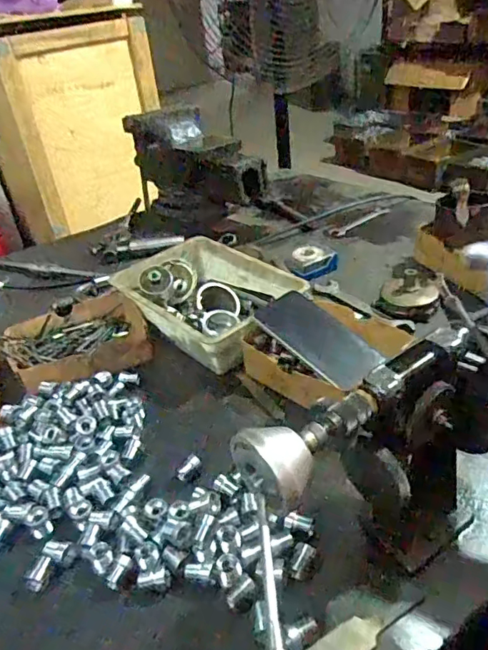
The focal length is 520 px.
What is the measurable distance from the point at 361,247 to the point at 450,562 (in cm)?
57.2

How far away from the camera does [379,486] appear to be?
1.487 ft

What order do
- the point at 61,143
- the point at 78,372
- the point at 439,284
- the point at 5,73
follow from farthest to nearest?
the point at 61,143 > the point at 5,73 > the point at 439,284 > the point at 78,372

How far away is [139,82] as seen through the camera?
87.92 inches

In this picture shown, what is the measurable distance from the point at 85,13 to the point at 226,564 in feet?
7.14

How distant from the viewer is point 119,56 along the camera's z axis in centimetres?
210.7

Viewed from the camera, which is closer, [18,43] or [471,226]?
[471,226]

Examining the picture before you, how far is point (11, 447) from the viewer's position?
56.0cm

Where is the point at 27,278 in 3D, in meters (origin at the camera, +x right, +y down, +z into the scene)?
(-0.386, -0.083, 0.927)

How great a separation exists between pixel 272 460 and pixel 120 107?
2196 millimetres

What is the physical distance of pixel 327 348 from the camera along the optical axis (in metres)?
0.63

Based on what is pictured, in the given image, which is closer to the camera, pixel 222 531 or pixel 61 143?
pixel 222 531

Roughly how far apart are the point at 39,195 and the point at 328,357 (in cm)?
188.1

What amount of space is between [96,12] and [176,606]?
2.20 metres

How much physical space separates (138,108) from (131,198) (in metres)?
0.38

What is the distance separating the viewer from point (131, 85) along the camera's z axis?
7.173ft

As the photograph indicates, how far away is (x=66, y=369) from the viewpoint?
0.63 meters

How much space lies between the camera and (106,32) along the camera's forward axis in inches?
80.25

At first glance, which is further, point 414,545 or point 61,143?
point 61,143

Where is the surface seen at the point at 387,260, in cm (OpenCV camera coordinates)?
(23.4, -10.5, 85.0)

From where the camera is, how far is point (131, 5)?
210.0cm

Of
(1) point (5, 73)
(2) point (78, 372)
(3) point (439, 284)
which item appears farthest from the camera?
(1) point (5, 73)

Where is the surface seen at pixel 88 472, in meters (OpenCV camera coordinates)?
(-0.154, 0.147, 0.515)
